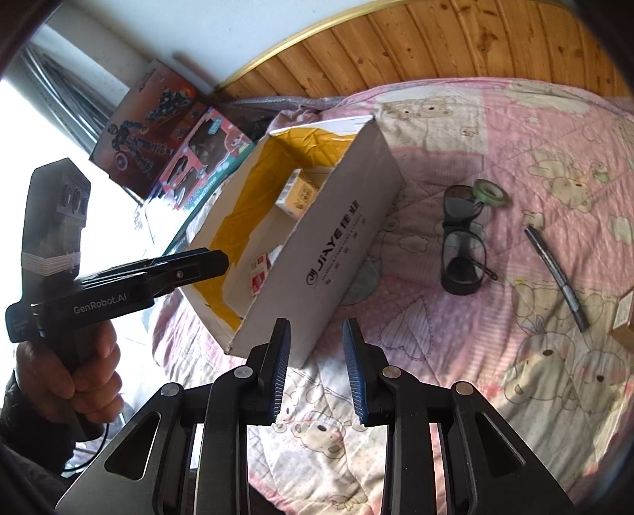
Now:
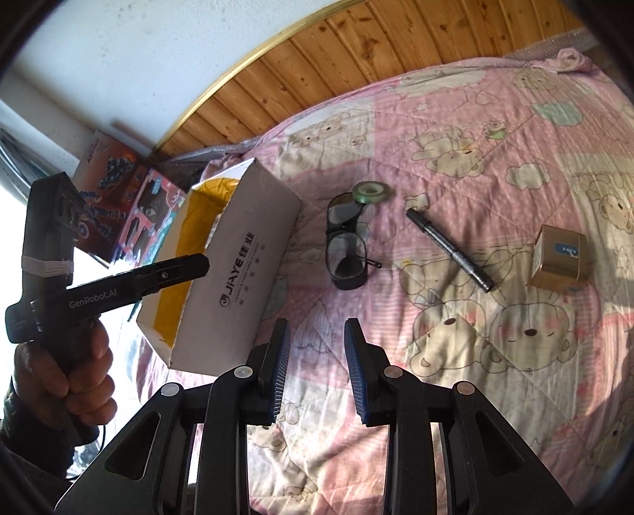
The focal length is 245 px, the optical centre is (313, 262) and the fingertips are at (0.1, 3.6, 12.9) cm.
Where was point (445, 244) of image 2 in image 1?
[559, 274]
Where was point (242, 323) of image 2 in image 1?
[322, 306]
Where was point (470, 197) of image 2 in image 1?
[579, 232]
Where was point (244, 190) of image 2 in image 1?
[358, 149]
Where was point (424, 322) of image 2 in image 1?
[527, 348]
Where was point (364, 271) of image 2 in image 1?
[480, 279]
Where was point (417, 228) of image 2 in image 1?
[532, 248]
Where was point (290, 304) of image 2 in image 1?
[383, 294]
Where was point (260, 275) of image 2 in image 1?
[353, 252]
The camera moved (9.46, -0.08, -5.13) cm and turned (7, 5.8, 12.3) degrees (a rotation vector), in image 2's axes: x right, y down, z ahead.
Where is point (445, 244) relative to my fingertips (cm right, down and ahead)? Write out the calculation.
In image 1: (559, 274)
Lens distortion: too large to triangulate
Depth ≈ 22.8 cm
Right of the camera ≈ 13.7 cm
Down from the camera ≈ -1.8 cm
From the fingertips = (right, down, depth) - fingertips = (13.7, -1.8, 22.8) - (0.1, 3.6, 12.9) = (13.6, -5.4, 9.9) cm
Between the fingers? no
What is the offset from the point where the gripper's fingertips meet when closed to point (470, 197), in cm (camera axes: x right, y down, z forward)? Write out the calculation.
In image 1: (579, 232)
Lens distortion: too large to triangulate
Depth ≈ 24.0 cm
Right of the camera ≈ 18.6 cm
Down from the camera ≈ -7.8 cm
From the fingertips = (right, down, depth) - fingertips = (18.6, -7.8, 24.0) - (0.1, 3.6, 12.9) = (18.5, -11.4, 11.1) cm
Between the fingers? no
